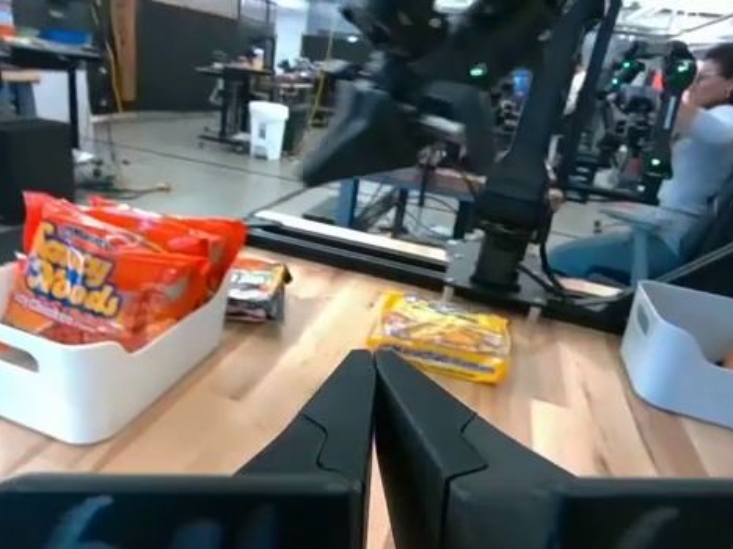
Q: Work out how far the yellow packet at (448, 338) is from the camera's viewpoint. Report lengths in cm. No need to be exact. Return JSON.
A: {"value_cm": 48}
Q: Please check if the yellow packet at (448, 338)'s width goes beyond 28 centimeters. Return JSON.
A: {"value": false}
